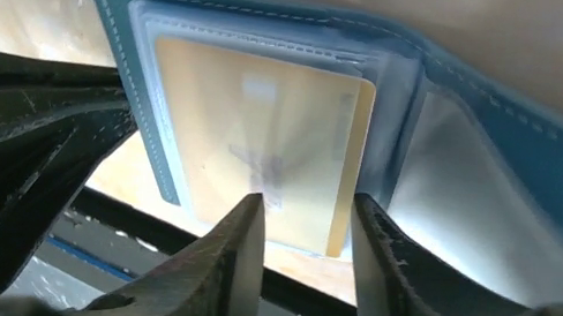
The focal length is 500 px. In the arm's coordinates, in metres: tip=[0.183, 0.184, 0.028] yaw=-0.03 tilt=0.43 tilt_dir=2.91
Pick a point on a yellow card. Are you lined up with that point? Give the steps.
Yellow card: at (271, 117)
Going straight down, the gripper lands at: (307, 201)
Gap right in the image ~ -0.009 m
Gap up in the image ~ 0.033 m
Image right, in the arm's axes = (cos(yaw), sin(yaw)) = (cos(-0.03), sin(-0.03)) = (1.000, -0.030)
Image up, in the arm's axes = (-sin(yaw), cos(yaw)) = (0.030, 1.000)
Move = gap right * image right + gap up * image up = -0.009 * (1.000, -0.030) + 0.033 * (0.030, 1.000) = (-0.008, 0.033) m
New position = tip + move = (0.183, 0.184) + (-0.008, 0.033) = (0.175, 0.217) m
Distance to move = sqrt((-0.008)**2 + 0.033**2) = 0.034 m
Lined up (within 0.02 m)? 0.034 >= 0.02, so no
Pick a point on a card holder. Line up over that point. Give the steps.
Card holder: at (560, 220)
Going straight down, the gripper lands at: (307, 201)
Gap right in the image ~ 0.064 m
Gap up in the image ~ 0.022 m (measured parallel to the ground, though from here the point appears below the landing spot)
Image right, in the arm's axes = (cos(yaw), sin(yaw)) = (cos(-0.03), sin(-0.03)) = (1.000, -0.030)
Image up, in the arm's axes = (-sin(yaw), cos(yaw)) = (0.030, 1.000)
Move = gap right * image right + gap up * image up = 0.064 * (1.000, -0.030) + 0.022 * (0.030, 1.000) = (0.065, 0.020) m
New position = tip + move = (0.183, 0.184) + (0.065, 0.020) = (0.248, 0.204) m
Distance to move = sqrt(0.065**2 + 0.020**2) = 0.068 m
Lined up before the move (within 0.02 m)? 0.068 >= 0.02, so no
